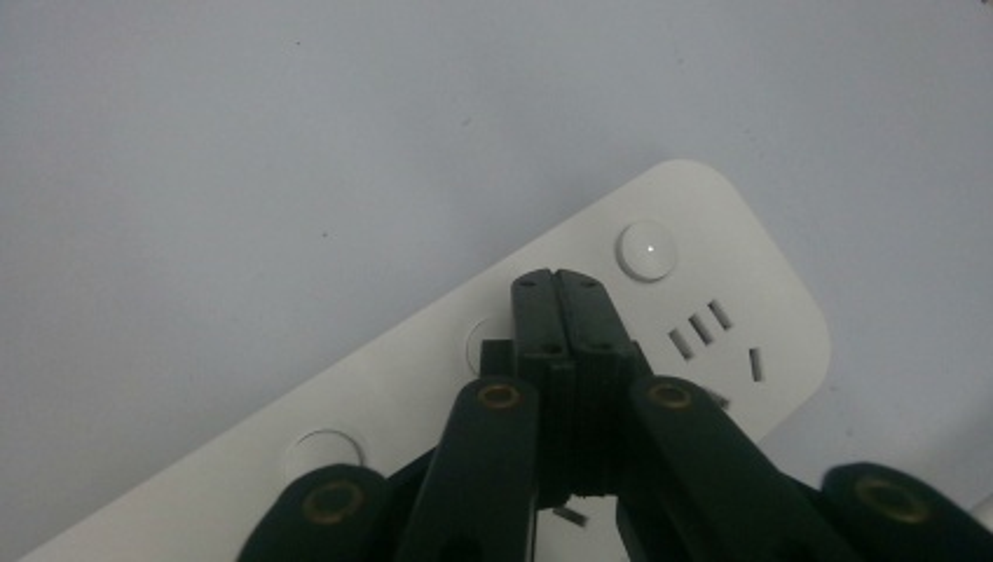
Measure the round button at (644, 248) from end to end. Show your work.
Actual span ≈ 1.4 cm
Endpoints: (633, 225), (659, 277)
Span in the image = sqrt((659 - 633)^2 + (277 - 225)^2) = 58 px
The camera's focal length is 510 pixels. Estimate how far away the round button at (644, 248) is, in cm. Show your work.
Distance = focal length * actual span / span in the image = 510 * 1.4 / 58 = 12.3 cm
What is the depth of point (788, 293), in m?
0.131
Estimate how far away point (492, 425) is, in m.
0.065
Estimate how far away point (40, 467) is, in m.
0.119
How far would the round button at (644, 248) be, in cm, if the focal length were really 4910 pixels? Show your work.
Distance = focal length * actual span / span in the image = 4910 * 1.4 / 58 = 118.5 cm
